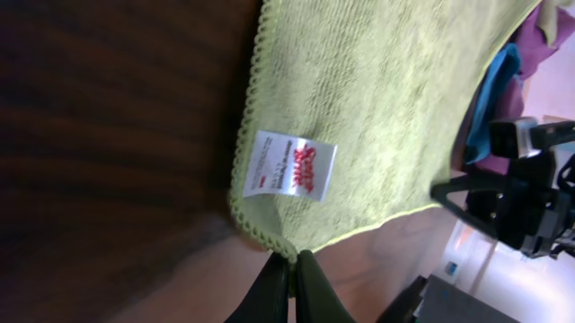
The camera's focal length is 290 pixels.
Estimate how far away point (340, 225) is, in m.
0.15
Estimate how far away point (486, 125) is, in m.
0.44
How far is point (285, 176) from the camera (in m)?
0.10
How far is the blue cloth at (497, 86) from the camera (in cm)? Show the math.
True span: about 17.7 cm
Edge pixels: (470, 163), (513, 44)
Apparent span = sqrt((513 - 470)^2 + (163 - 44)^2) = 127 px
Distance = focal length * true span / apparent span = 290 * 17.7 / 127 = 40.4 cm
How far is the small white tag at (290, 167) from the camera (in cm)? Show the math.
True span: about 2.0 cm
Edge pixels: (285, 194), (296, 138)
Apparent span = sqrt((296 - 285)^2 + (194 - 138)^2) = 57 px
Distance = focal length * true span / apparent span = 290 * 2.0 / 57 = 10.2 cm
